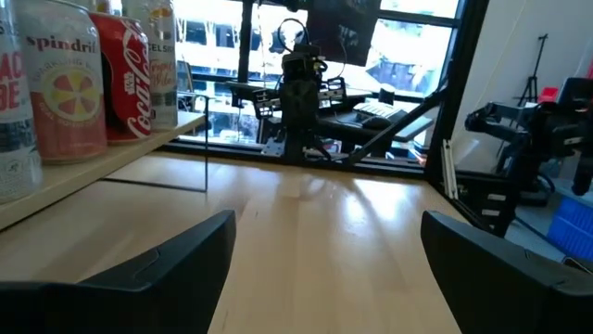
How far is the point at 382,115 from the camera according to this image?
106.5 cm

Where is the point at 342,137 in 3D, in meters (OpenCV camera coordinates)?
(0.149, -0.112, 1.036)

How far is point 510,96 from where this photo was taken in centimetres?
316.0

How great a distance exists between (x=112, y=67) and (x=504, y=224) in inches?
36.05

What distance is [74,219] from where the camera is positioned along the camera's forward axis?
426 millimetres

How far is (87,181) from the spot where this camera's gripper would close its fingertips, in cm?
22.3

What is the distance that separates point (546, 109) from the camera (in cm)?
71.1

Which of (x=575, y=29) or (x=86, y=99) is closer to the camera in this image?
(x=86, y=99)

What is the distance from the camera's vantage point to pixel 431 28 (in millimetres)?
3053

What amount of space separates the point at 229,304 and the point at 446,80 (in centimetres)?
67.2

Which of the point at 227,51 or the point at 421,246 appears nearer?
the point at 421,246

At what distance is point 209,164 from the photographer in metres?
0.71

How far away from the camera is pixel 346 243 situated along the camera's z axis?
44.7 centimetres

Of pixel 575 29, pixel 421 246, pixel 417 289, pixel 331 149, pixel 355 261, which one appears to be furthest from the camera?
pixel 575 29

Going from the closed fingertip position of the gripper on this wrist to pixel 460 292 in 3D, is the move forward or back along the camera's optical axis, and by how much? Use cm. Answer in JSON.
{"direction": "back", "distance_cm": 2.6}

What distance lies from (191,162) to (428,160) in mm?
588

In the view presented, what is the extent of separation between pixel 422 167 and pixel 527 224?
259.9cm

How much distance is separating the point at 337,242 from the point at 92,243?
32.9cm

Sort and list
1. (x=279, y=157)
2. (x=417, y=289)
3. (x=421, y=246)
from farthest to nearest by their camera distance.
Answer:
1. (x=279, y=157)
2. (x=421, y=246)
3. (x=417, y=289)

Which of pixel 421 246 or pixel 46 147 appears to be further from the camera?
pixel 421 246

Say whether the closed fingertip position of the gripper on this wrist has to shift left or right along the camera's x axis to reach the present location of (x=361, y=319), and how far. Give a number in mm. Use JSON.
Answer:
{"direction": "right", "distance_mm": 55}

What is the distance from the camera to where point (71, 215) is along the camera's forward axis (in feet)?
1.43

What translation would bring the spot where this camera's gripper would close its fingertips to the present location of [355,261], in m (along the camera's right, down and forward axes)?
(0.066, 0.105, 0.299)

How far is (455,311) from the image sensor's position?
0.09 m

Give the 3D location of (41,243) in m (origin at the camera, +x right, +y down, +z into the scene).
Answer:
(-0.321, 0.091, 0.370)

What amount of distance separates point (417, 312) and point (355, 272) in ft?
0.28

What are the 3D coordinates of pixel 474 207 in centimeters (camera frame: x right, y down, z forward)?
(46.3, 9.8, 78.6)
